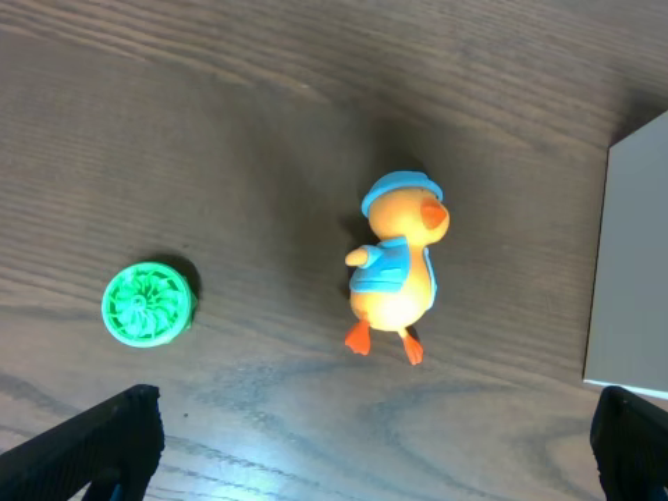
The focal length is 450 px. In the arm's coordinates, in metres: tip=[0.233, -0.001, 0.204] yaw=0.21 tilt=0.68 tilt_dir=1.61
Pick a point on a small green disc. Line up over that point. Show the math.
Small green disc: pixel (149, 301)
Spot straight below the gripper: (325, 369)
Error right in the picture ≈ -0.109 m
Error up in the picture ≈ 0.041 m
Picture right, in the arm's axes = (cos(yaw), sin(yaw)) = (cos(0.21), sin(0.21)) = (0.978, 0.208)
Picture up, in the arm's axes = (-sin(yaw), cos(yaw)) = (-0.208, 0.978)
Move = error right · picture right + error up · picture up = -0.109 · (0.978, 0.208) + 0.041 · (-0.208, 0.978) = (-0.115, 0.017) m
New position = tip + move = (0.233, -0.001) + (-0.115, 0.017) = (0.118, 0.016) m
Length of the move = √((-0.115)² + 0.017²) = 0.116 m
Lined up before moving (within 0.02 m)? 0.116 ≥ 0.02, so no
